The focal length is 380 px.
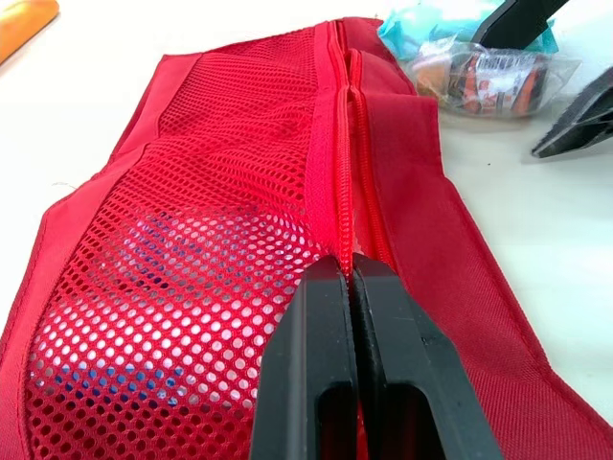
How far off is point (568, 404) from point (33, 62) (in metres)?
0.53

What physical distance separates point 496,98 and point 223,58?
0.537 ft

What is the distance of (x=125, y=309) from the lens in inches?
4.64

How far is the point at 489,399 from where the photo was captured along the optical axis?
10.8 cm

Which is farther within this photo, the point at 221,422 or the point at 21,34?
the point at 21,34

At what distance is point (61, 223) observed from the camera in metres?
0.17

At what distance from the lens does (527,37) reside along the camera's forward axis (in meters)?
0.20

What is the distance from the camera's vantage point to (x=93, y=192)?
0.17 metres

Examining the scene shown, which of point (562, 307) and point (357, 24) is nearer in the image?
point (562, 307)

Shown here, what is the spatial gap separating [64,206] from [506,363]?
0.19m

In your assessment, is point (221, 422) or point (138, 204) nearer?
point (221, 422)

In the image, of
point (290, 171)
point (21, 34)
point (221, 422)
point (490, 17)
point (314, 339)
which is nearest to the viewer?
point (314, 339)

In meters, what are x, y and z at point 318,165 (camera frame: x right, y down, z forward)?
(0.004, -0.022, 0.124)

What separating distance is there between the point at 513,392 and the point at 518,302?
32 millimetres

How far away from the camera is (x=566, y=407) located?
0.344ft

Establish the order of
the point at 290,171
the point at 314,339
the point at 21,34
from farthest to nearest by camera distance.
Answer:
the point at 21,34 > the point at 290,171 > the point at 314,339

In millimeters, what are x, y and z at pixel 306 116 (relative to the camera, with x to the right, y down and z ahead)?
(0, -51, 167)

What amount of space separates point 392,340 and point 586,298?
0.10 metres

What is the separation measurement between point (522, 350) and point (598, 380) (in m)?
0.02

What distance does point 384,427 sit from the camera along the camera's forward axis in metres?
0.06

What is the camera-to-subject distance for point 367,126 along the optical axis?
154 millimetres

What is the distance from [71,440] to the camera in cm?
10.2

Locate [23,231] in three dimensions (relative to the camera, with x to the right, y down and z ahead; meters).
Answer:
(-0.149, 0.000, 0.196)
